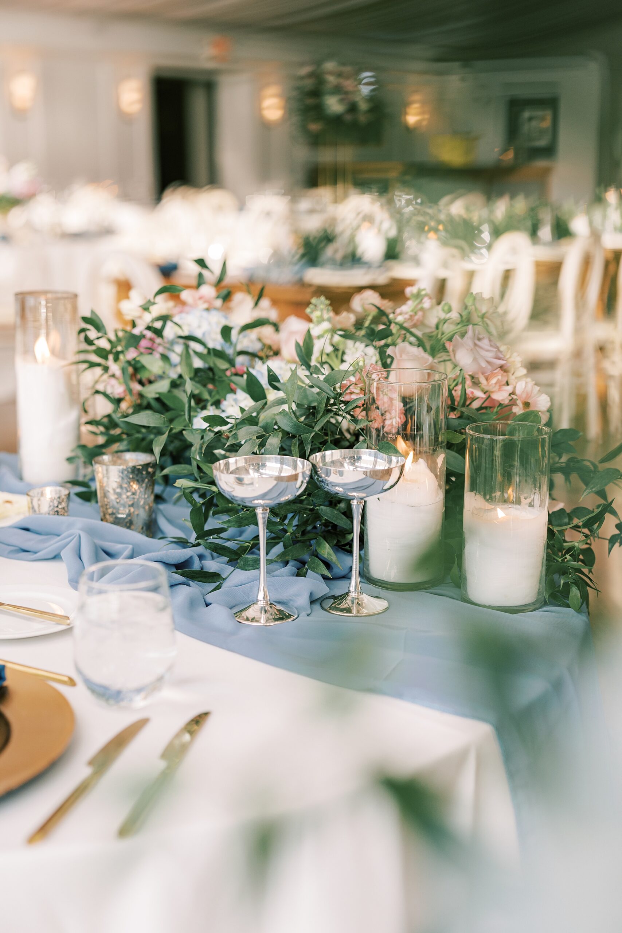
From end to end, how long is the tall glass candle holder near (x=418, y=485)? Answer in a sentence. Measured end to end, the tall glass candle holder near (x=418, y=485) is approximately 9 inches.
What size is the stemless water glass near (x=124, y=631) along its longest edge? Answer in a sentence. Measured end to end, the stemless water glass near (x=124, y=631) is approximately 4 inches.
Is the tall glass candle holder near (x=418, y=485) or the stemless water glass near (x=124, y=631) the nearer one? Answer in a sentence. Of the tall glass candle holder near (x=418, y=485) and the stemless water glass near (x=124, y=631), the camera is closer to the stemless water glass.
